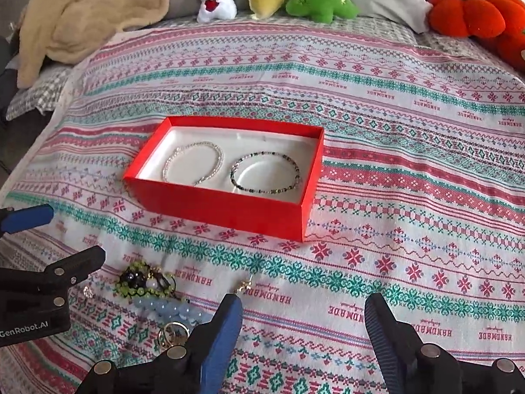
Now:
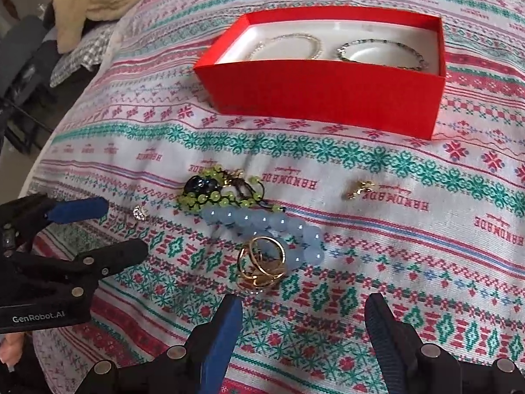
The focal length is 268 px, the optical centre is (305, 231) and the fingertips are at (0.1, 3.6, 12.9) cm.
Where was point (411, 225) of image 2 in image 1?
[276, 315]
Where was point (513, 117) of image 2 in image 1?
[386, 210]
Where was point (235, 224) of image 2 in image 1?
[156, 310]
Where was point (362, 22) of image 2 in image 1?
[259, 133]
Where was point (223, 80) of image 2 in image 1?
[144, 190]
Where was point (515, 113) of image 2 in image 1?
[388, 206]
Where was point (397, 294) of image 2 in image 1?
[266, 363]
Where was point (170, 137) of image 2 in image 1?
[108, 229]
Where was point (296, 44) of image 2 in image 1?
[203, 154]
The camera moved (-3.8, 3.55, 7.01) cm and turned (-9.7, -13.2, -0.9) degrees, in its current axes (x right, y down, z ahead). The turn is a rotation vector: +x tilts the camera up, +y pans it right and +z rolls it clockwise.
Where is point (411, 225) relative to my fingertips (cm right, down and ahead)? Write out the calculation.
In image 1: (276, 315)
Lens distortion: too large to triangulate
Estimated depth ≈ 15.4 cm
Right of the camera ≈ 6.4 cm
Down from the camera ≈ -0.4 cm
From the fingertips = (right, down, depth) - fingertips = (6.4, -0.4, 15.4) - (0.1, 3.6, 12.9) = (6.3, -4.0, 2.5) cm
Between the fingers? no
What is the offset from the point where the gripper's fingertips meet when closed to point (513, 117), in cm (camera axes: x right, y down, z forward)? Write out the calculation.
In image 1: (386, 210)
Lens distortion: too large to triangulate
Estimated depth ≈ 16.2 cm
Right of the camera ≈ 17.8 cm
Down from the camera ≈ -9.7 cm
From the fingertips = (right, down, depth) - fingertips = (17.8, -9.7, 16.2) - (0.1, 3.6, 12.9) = (17.7, -13.3, 3.3) cm
Between the fingers? no
